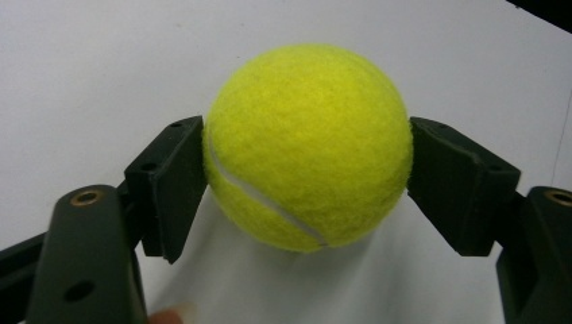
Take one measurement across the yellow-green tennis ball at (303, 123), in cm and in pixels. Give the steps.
Physical size: about 5.5 cm
Endpoints: (289, 45), (325, 245)
Size in the image = sqrt((325 - 289)^2 + (245 - 45)^2) = 203 px
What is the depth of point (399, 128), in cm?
7.7
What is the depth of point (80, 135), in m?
0.123
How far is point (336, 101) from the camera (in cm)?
6.8
